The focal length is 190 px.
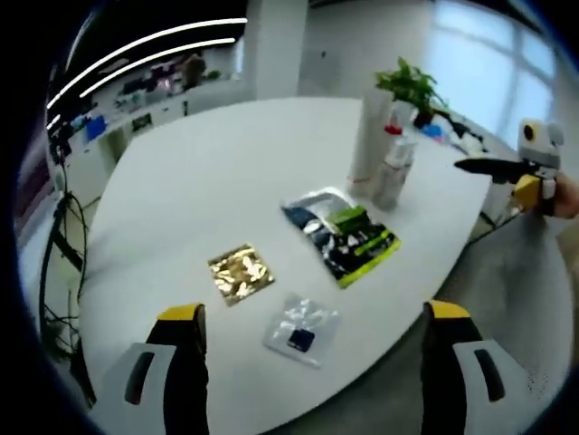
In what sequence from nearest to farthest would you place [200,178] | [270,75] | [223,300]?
1. [223,300]
2. [200,178]
3. [270,75]

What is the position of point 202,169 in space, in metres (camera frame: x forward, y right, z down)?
(0.360, -0.229, -0.115)

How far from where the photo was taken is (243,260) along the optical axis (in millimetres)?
221

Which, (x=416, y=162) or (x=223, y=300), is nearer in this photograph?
(x=223, y=300)

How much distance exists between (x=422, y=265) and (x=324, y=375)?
194mm

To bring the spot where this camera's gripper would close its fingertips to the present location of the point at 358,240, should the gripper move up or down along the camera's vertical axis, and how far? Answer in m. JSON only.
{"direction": "up", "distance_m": 0.026}

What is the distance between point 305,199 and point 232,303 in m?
0.190

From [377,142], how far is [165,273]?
13.97 inches

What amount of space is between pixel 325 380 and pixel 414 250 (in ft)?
0.696

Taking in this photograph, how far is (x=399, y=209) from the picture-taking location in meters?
0.313

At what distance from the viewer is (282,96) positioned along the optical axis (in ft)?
8.104

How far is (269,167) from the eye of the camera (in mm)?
374

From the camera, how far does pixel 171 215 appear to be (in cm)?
26.2

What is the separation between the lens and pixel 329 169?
0.383 metres

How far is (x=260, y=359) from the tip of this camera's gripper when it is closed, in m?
0.092

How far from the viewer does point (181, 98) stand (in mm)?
1446

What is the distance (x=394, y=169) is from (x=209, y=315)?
11.96 inches

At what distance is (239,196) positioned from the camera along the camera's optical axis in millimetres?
305

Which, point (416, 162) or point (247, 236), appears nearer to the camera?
point (247, 236)

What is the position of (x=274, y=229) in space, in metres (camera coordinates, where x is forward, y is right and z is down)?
(0.260, -0.045, 0.009)

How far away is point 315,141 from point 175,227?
40.1 cm

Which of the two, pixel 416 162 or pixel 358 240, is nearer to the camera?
pixel 358 240

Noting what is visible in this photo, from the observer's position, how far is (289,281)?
0.208 m

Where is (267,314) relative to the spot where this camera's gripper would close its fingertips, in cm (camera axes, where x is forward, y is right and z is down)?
(5.5, -3.9, 4.4)

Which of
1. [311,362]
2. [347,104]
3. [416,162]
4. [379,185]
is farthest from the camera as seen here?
[347,104]

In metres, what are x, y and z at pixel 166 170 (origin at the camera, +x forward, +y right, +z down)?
(0.360, -0.344, -0.126)

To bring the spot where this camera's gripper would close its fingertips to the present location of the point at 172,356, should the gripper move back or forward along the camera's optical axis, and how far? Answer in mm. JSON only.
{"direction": "back", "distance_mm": 74}
